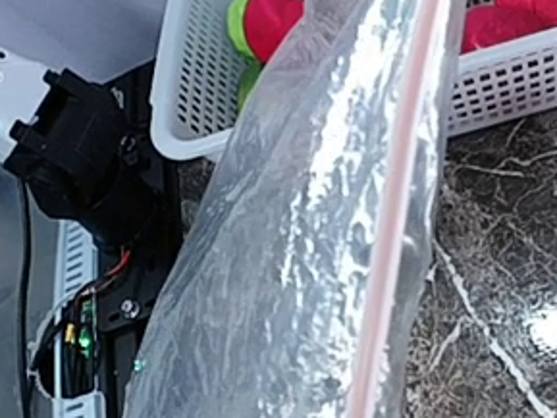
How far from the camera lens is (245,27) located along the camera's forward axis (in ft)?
1.590

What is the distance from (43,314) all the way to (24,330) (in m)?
0.024

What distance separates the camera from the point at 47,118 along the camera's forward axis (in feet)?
1.441

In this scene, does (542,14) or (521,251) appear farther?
(542,14)

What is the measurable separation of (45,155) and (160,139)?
80mm

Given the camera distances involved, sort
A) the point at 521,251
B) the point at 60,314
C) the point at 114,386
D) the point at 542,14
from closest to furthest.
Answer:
the point at 521,251 → the point at 542,14 → the point at 114,386 → the point at 60,314

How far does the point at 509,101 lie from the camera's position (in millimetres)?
417

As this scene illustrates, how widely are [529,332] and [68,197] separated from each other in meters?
0.321

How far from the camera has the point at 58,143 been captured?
1.412 ft

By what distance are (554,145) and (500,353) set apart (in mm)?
155

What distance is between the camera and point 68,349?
0.506 m

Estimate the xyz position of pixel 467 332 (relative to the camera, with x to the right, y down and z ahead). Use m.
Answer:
(0.113, 0.075, 0.381)

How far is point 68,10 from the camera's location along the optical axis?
631 millimetres

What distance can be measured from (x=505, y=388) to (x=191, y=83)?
0.308 metres

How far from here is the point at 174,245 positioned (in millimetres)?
513

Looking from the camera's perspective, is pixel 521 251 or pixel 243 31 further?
pixel 243 31

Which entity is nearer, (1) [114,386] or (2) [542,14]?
(2) [542,14]

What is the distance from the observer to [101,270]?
0.528m

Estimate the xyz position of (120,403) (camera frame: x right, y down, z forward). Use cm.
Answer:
(-11.6, 14.0, 45.8)

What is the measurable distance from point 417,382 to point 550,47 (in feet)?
0.691

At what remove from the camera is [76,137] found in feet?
1.441

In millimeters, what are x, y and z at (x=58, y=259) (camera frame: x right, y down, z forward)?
(-197, 45, 570)

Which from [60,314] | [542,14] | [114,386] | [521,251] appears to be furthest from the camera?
[60,314]
